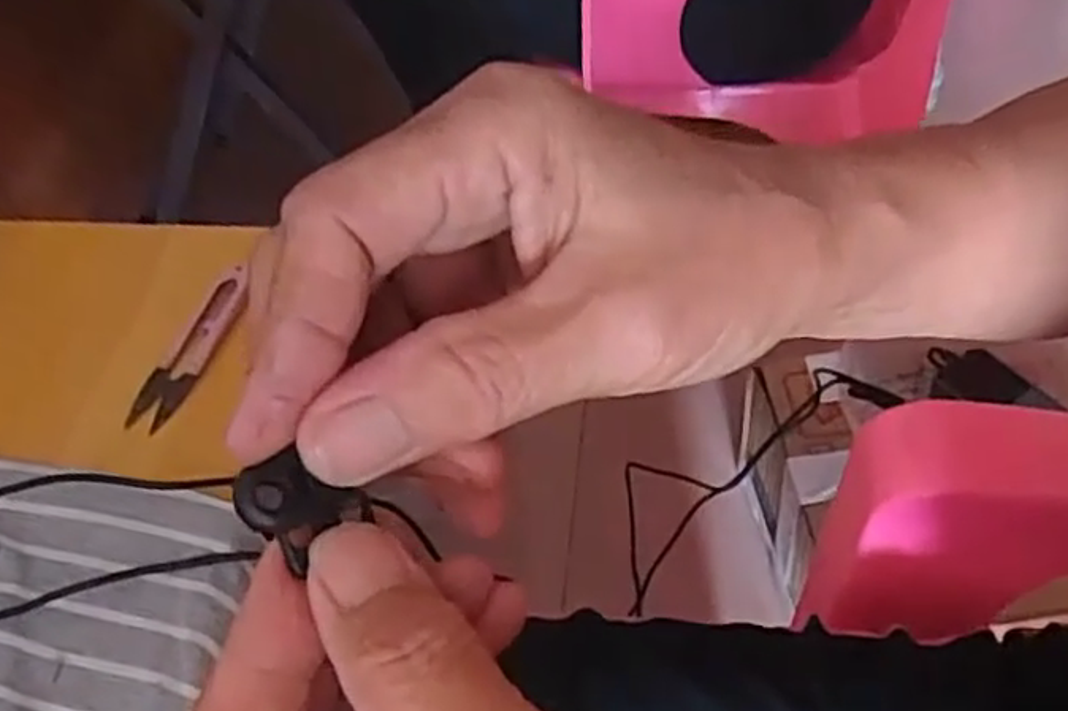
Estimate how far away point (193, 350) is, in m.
0.485
